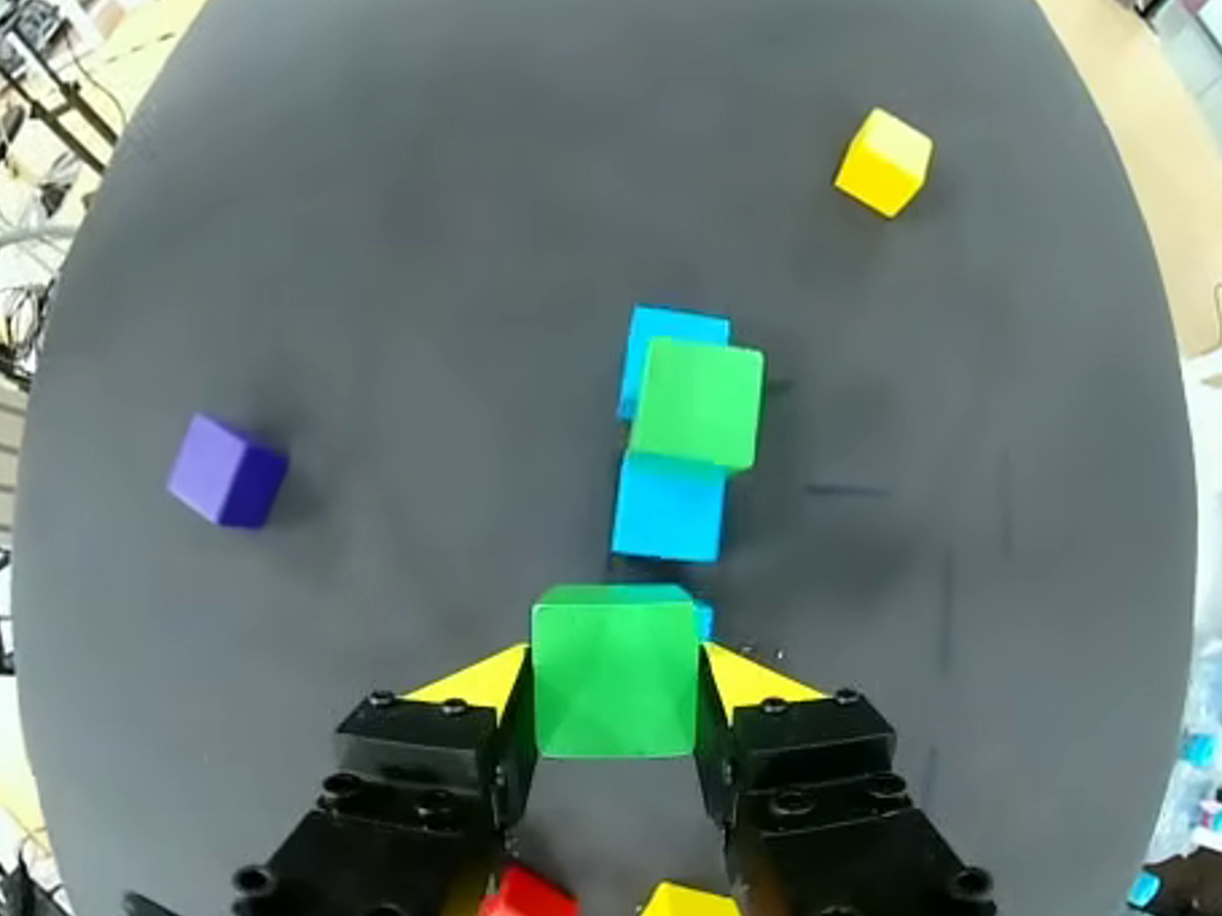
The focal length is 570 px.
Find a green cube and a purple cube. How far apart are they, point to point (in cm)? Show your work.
Green cube: pixel (699, 412), depth ≈ 13.5 cm
Purple cube: pixel (226, 476), depth ≈ 15.2 cm
Gap across the image ≈ 15.0 cm
Depth gap = 15.2 - 13.5 = 1.7 cm
Distance = √(gap across the image² + depth gap²) = √(15.0² + 1.7²) = 15.1 cm
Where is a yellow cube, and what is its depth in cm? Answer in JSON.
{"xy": [882, 170], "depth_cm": 19.8}
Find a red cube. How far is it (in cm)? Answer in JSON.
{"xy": [525, 901], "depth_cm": 14.3}
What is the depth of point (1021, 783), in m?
0.178
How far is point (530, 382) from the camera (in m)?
0.195
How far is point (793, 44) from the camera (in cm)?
23.7
